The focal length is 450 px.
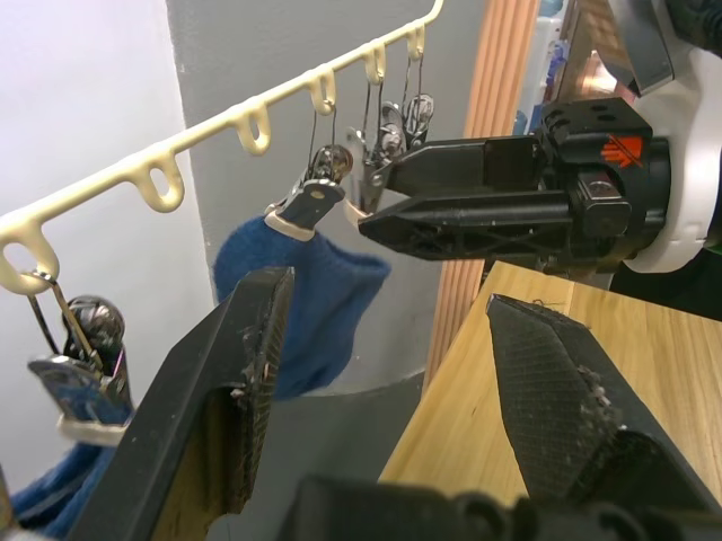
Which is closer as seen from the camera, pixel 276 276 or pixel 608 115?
pixel 276 276

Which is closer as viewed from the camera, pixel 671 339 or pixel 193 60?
pixel 671 339

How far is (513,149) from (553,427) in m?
0.138

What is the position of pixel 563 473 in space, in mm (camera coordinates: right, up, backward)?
(33, -33, -70)

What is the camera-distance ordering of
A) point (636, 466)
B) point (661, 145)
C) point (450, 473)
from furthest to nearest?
point (450, 473)
point (661, 145)
point (636, 466)

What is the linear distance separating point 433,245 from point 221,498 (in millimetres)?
105

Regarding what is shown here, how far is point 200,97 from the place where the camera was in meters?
0.762

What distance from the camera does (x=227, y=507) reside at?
7.2cm

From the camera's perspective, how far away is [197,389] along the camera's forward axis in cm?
6.3

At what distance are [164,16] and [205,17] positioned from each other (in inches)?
2.42

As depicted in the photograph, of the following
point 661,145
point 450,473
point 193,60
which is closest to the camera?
point 661,145

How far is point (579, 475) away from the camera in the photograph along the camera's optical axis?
0.067 m

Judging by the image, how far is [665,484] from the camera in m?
0.060

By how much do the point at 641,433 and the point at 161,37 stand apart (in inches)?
31.94

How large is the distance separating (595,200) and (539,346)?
0.244 ft

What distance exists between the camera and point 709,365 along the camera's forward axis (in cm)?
40.7

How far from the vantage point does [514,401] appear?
0.293 ft

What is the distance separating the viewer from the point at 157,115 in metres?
0.736

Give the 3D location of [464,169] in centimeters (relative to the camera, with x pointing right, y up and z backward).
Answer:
(4.7, 4.5, -19.6)

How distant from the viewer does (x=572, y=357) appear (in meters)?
0.073

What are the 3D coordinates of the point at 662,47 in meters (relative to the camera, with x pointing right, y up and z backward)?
(0.090, 0.066, -0.128)

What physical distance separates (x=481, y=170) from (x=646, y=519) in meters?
0.160

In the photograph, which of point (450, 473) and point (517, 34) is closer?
point (450, 473)
